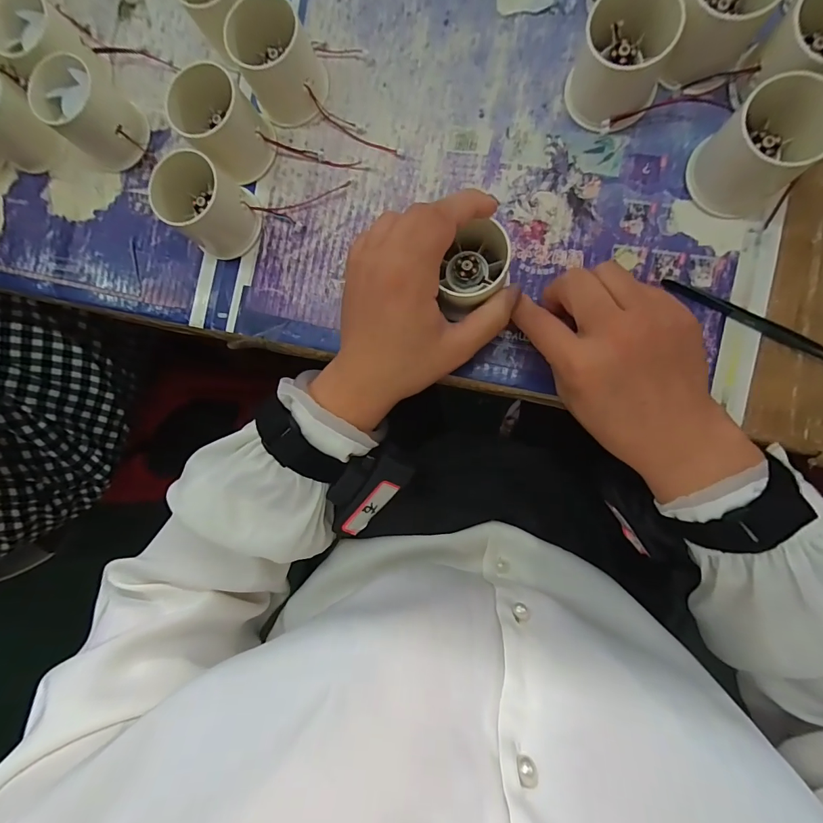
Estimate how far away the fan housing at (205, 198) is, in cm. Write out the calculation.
Edge pixels: (155, 166), (251, 248)
Real size: about 9.0 cm
Size in pixels = sqrt((251 - 155)^2 + (248 - 166)^2) = 126 px
Focal length: about 410 px
Depth = focal length * real size / size in pixels = 410 * 9.0 / 126 = 29.3 cm
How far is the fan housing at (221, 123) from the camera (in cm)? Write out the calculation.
Edge pixels: (174, 77), (271, 166)
Real size: about 9.3 cm
Size in pixels = sqrt((271 - 174)^2 + (166 - 77)^2) = 132 px
Depth = focal length * real size / size in pixels = 410 * 9.3 / 132 = 28.9 cm
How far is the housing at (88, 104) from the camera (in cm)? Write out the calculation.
Edge pixels: (36, 65), (147, 149)
Real size: about 10.6 cm
Size in pixels = sqrt((147 - 36)^2 + (149 - 65)^2) = 139 px
Depth = focal length * real size / size in pixels = 410 * 10.6 / 139 = 31.3 cm
